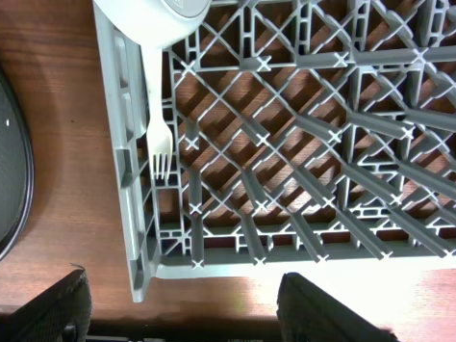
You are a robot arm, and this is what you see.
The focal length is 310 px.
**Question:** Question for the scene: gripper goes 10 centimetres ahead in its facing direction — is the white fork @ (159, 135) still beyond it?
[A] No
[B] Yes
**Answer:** [B]

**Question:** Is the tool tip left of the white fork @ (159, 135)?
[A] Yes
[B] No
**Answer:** [B]

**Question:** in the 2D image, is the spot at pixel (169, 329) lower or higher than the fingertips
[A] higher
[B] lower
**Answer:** [B]

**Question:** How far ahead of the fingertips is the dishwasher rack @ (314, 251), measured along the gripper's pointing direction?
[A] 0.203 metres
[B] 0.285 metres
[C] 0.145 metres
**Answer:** [C]

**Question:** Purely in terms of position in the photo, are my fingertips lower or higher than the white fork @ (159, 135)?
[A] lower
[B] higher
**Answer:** [A]

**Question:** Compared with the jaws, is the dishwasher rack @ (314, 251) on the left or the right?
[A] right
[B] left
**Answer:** [A]

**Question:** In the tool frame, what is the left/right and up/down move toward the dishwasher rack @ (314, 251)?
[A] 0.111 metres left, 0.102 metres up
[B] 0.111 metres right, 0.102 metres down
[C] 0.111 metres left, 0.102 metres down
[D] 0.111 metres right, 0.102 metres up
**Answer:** [B]

